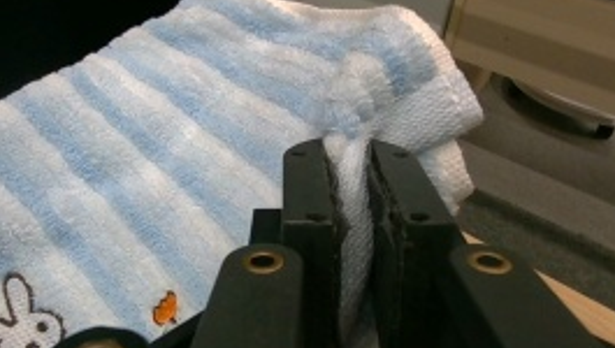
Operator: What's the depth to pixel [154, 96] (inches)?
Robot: approximately 6.5 inches
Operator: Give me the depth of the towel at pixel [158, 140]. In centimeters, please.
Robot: approximately 15.9 centimeters
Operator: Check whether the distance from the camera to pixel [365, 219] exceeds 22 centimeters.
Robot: no
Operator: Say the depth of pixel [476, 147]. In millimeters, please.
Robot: approximately 1619 millimeters
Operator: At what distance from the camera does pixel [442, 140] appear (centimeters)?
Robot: approximately 12.6 centimeters
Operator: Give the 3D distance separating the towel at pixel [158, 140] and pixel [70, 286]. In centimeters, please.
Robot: approximately 5.2 centimeters
